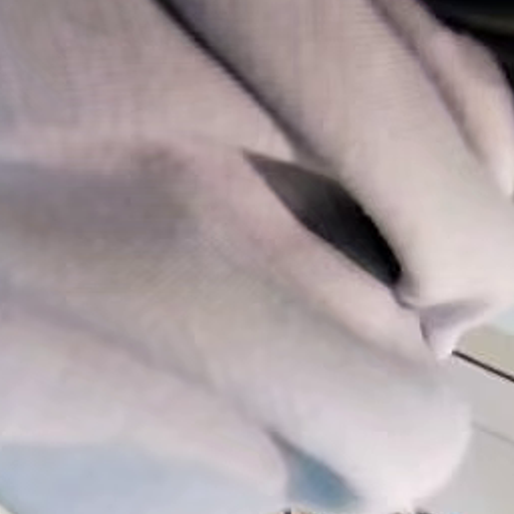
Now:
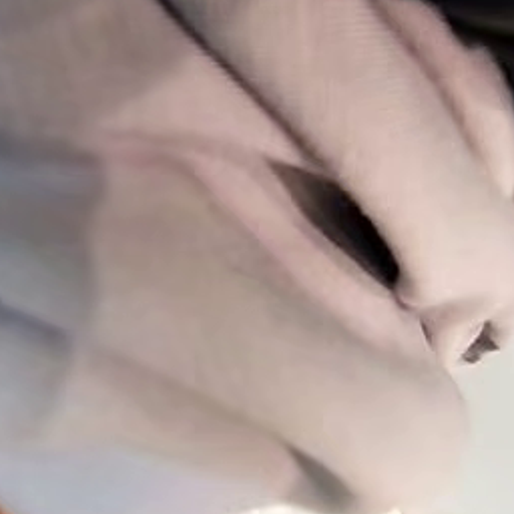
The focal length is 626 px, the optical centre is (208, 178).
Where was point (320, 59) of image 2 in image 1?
moved
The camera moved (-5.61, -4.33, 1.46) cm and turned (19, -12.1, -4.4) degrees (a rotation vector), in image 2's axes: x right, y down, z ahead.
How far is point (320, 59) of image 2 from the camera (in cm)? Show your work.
In image 1: it moved, so can't triangulate
Estimated depth ≈ 6.6 cm
